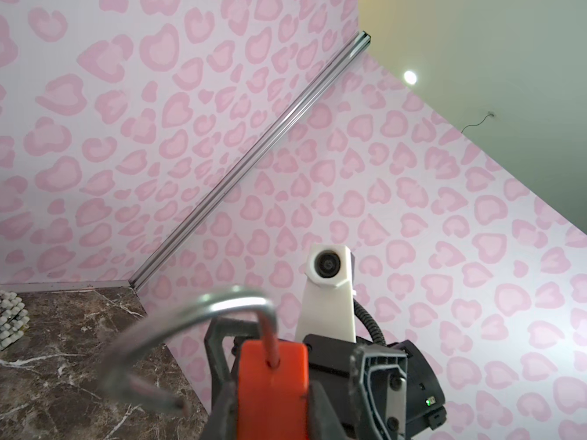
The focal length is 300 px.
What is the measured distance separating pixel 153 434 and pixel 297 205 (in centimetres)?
59.8

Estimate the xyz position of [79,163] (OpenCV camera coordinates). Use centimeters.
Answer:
(-37.8, -9.3, 49.1)

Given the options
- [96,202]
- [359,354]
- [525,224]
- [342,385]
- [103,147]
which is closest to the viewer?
[359,354]

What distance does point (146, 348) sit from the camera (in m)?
0.061

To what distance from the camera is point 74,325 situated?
578mm

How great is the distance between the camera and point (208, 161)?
0.751m

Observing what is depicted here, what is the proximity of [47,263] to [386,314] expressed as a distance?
789mm

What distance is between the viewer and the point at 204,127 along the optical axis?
661 mm

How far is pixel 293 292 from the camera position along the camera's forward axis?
2.662ft

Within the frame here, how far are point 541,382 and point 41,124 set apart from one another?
1063 millimetres

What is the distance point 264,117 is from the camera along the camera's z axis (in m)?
0.797

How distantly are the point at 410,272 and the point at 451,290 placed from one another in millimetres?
98

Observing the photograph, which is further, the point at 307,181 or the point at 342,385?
the point at 307,181

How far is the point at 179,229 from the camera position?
86.1 cm

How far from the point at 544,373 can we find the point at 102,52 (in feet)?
3.371

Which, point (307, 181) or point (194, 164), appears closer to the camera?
point (194, 164)

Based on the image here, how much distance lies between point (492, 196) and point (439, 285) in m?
0.239

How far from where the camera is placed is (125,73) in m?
0.454

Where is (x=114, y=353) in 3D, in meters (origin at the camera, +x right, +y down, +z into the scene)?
(-0.042, 0.029, 0.064)

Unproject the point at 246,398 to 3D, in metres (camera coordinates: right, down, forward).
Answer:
(-0.014, 0.049, 0.084)

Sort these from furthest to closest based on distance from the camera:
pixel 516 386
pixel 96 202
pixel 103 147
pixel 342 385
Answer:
1. pixel 516 386
2. pixel 96 202
3. pixel 103 147
4. pixel 342 385

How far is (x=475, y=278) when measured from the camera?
745 mm

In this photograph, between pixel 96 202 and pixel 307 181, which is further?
pixel 307 181
